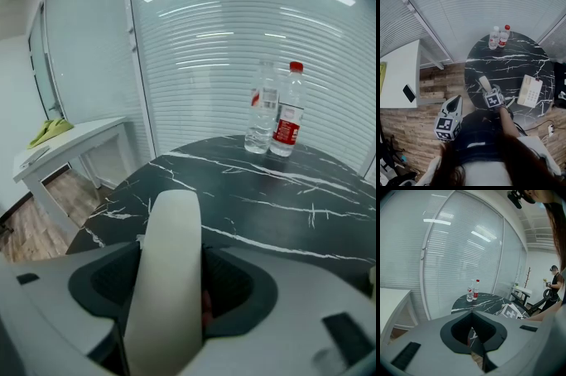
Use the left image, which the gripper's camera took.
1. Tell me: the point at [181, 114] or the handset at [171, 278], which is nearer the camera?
The handset at [171, 278] is in front.
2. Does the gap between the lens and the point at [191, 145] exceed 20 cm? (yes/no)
yes
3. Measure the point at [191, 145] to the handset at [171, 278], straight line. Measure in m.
Around 0.311 m.
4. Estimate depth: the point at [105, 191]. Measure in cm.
The depth is 126.1 cm.
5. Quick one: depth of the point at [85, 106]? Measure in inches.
Estimated at 25.4 in.
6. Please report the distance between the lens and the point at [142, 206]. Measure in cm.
I'd say 16.9 cm.
